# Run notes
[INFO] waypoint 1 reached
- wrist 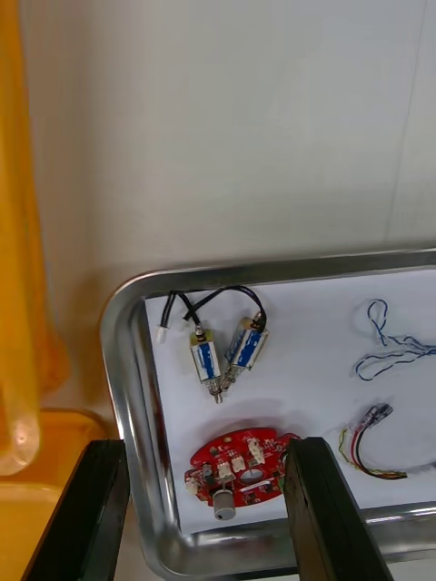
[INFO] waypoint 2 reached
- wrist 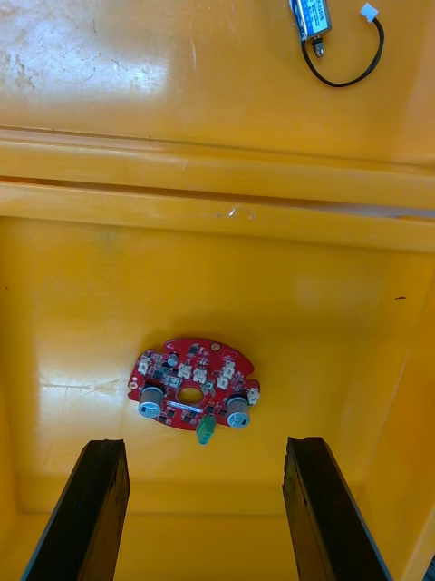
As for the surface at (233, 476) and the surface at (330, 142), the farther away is the surface at (233, 476).
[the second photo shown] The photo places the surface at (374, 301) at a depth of 24.6 cm.
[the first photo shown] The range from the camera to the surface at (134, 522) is 28.6 cm.
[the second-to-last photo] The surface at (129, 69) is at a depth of 18.4 cm.
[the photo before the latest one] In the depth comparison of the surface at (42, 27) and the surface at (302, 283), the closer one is the surface at (42, 27).
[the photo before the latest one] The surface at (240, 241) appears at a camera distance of 21.7 cm.
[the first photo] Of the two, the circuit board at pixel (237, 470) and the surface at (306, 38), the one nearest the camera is the surface at (306, 38).
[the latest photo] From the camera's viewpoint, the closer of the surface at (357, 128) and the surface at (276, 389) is the surface at (357, 128).
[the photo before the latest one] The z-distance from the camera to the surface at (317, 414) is 26.2 cm.
